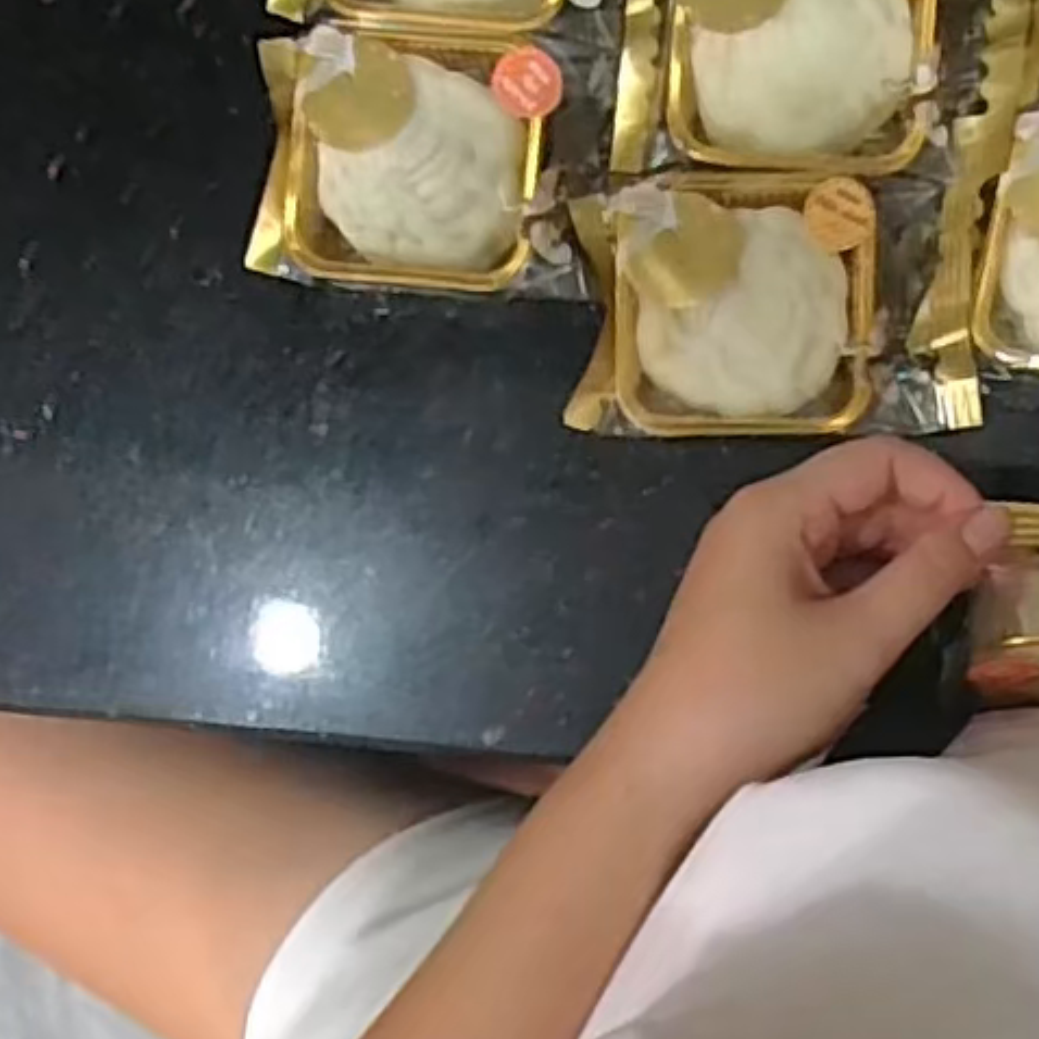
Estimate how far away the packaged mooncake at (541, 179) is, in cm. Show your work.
Edges: (244, 265), (585, 265)
Real size ~ 12.4 cm
Size in the image = 585 - 244 = 341 px
Focal length ~ 1210 px
Distance from the camera = focal length * real size / size in the image = 1210 * 12.4 / 341 = 44.0 cm
